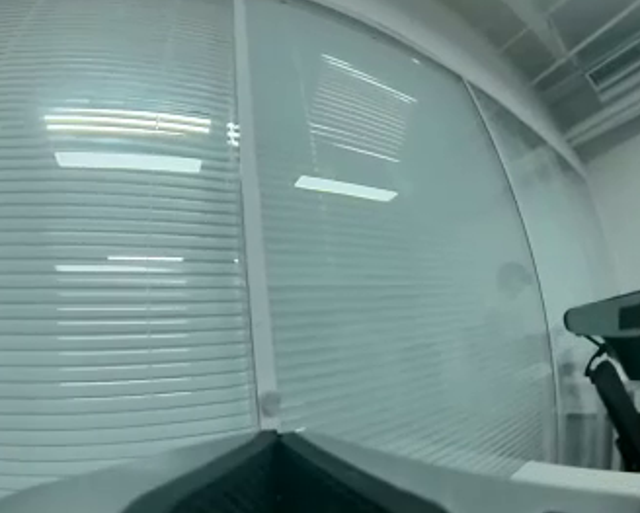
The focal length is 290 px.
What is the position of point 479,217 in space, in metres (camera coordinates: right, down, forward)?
(0.506, -0.130, 0.896)

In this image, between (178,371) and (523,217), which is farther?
(523,217)

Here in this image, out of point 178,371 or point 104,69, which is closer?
point 178,371

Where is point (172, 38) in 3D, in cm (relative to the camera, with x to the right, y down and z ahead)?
(-32.6, -52.2, 56.0)

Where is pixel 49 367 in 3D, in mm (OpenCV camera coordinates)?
(-364, 145, 284)

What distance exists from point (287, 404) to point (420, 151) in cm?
76.4

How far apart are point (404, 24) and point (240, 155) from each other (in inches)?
49.88

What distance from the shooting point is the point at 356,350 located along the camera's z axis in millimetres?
526

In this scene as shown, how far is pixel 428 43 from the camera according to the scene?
4.092 ft

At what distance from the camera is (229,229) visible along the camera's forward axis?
1.581 feet

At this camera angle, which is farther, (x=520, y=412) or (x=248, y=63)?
(x=520, y=412)

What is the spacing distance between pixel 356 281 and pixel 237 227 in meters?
0.25

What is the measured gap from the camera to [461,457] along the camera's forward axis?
1.922 feet

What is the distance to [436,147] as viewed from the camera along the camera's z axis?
0.90 metres

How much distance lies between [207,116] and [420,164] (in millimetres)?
573

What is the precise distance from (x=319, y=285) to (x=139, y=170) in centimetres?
37.2

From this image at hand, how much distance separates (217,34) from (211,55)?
9.9cm

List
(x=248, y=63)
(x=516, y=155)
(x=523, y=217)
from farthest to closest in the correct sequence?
(x=516, y=155)
(x=523, y=217)
(x=248, y=63)

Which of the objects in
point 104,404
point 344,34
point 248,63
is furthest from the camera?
point 344,34

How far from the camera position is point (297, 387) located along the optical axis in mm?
450

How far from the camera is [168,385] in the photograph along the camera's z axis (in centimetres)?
35.9

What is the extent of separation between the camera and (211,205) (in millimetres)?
480

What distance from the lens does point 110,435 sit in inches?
11.63
